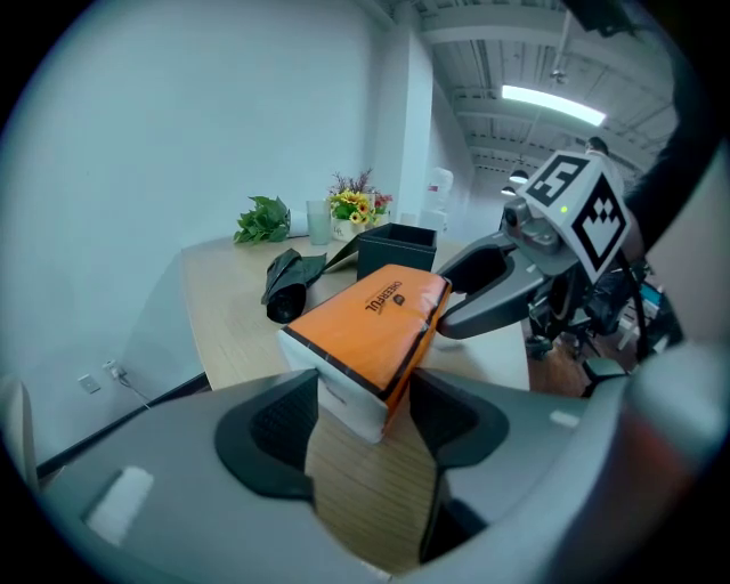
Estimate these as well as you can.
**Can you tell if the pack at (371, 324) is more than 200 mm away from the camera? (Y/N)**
N

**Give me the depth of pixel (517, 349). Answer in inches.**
7.4 in

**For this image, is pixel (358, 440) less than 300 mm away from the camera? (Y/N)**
Y

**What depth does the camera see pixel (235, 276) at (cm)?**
31.9 cm

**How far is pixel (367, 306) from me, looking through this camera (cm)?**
11.1 cm

